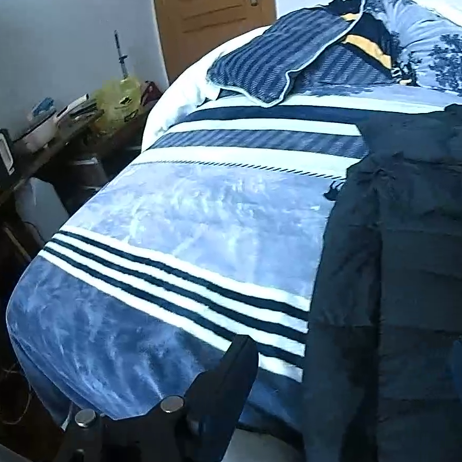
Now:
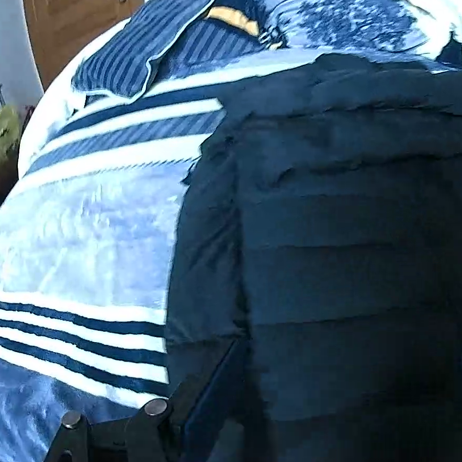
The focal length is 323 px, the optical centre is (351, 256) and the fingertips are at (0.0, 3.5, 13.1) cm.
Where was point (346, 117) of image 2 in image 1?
out of view
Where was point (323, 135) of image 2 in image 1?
[458, 185]
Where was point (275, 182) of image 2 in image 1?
[415, 217]
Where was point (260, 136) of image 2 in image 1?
[408, 176]
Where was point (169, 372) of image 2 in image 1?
[306, 346]
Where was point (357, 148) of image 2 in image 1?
out of view
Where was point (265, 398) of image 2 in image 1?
[381, 379]
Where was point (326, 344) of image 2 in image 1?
[438, 348]
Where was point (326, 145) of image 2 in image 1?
[459, 194]
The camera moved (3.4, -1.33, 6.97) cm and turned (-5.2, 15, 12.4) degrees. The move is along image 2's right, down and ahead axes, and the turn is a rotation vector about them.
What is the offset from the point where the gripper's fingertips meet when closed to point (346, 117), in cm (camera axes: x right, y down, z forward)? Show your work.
Match in image 1: out of view, so can't triangulate
Estimated depth ≈ 32.4 cm
Right of the camera ≈ -0.6 cm
Down from the camera ≈ -14.9 cm
Offset = (right, down, depth) − fingertips = (-0.6, -14.9, 32.4) − (0.0, 3.5, 13.1) = (-0.6, -18.4, 19.3) cm
Would closing now pinch that exact spot? no
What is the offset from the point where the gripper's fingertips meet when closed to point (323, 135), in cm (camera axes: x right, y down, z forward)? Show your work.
Match in image 1: (458, 185)
Lens distortion: too large to triangulate
Estimated depth ≈ 30.1 cm
Right of the camera ≈ -2.8 cm
Down from the camera ≈ -11.9 cm
Offset = (right, down, depth) − fingertips = (-2.8, -11.9, 30.1) − (0.0, 3.5, 13.1) = (-2.8, -15.4, 17.0) cm
Would closing now pinch that exact spot? no
